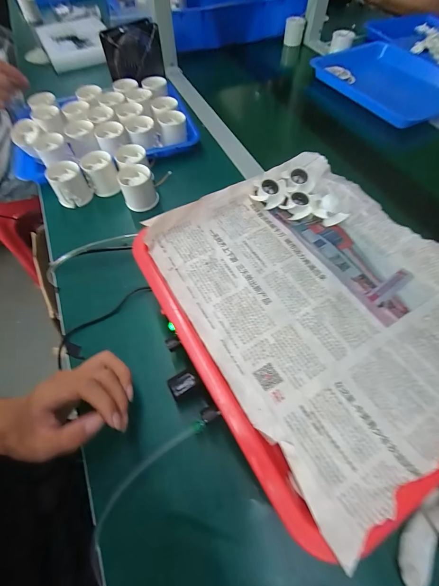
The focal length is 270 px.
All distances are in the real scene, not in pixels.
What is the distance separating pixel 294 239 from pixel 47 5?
1444 mm

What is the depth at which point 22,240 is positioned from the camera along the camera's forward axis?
101.6 cm

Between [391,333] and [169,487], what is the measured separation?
261mm

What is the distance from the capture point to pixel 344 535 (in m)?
0.173

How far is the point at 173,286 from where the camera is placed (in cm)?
28.5

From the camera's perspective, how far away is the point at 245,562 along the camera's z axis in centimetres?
24.5

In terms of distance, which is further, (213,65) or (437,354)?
(213,65)

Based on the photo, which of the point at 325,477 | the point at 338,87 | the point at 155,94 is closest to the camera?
the point at 325,477

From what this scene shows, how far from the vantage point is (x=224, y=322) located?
0.264m

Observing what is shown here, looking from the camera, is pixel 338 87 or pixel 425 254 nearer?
pixel 425 254

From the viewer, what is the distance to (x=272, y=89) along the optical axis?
1049 millimetres

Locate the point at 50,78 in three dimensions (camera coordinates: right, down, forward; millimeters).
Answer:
(-490, -622, 790)

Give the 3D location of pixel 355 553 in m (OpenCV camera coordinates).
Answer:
(0.083, 0.158, 0.166)

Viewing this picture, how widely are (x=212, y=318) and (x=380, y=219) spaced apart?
0.222 metres

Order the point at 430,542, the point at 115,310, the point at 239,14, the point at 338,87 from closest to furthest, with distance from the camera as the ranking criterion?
1. the point at 430,542
2. the point at 115,310
3. the point at 338,87
4. the point at 239,14

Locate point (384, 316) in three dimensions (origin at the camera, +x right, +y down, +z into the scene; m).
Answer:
(0.158, 0.023, 0.261)

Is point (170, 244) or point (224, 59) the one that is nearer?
point (170, 244)

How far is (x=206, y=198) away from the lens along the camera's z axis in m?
0.331

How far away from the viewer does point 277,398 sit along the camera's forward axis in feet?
0.742

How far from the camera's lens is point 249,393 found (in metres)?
0.228

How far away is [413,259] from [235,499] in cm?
30.2

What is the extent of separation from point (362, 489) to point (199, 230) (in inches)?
11.01

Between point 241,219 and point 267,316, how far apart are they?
0.131 m
